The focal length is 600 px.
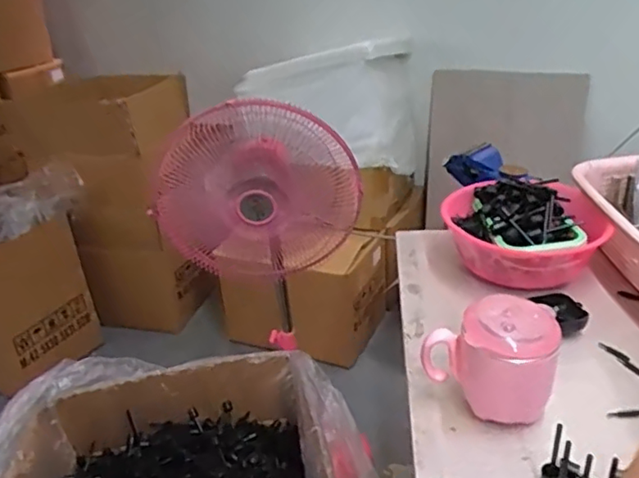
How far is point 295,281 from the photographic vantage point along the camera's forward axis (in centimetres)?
149.7

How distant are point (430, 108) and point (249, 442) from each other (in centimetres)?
114.0

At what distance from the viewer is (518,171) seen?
0.832 m

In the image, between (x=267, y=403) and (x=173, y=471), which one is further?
(x=267, y=403)

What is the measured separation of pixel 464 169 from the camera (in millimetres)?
897

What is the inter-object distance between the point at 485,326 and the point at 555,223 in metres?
0.245

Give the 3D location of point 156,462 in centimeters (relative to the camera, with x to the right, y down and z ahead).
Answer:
(-27.0, 37.1, 100.1)

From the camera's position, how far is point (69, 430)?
1.045 meters

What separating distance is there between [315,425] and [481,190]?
41.9cm

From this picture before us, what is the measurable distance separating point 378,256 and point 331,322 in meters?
0.231

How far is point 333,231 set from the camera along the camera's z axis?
3.420 feet

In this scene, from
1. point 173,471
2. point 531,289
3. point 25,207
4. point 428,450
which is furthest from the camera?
point 25,207

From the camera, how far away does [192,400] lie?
105.7cm

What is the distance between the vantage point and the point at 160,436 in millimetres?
1042

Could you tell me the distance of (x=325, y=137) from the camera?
1.064 metres

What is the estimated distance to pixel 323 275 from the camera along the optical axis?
1522 mm

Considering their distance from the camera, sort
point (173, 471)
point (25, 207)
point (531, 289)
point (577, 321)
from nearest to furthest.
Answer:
point (577, 321), point (531, 289), point (173, 471), point (25, 207)

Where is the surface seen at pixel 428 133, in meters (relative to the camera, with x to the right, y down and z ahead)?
(0.328, -0.318, 1.811)

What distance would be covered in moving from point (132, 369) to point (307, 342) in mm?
600

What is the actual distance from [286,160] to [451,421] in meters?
0.619

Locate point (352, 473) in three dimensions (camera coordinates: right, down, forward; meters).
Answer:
(0.059, 0.419, 1.077)

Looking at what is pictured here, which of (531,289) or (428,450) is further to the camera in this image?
(531,289)

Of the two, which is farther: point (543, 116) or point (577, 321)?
point (543, 116)
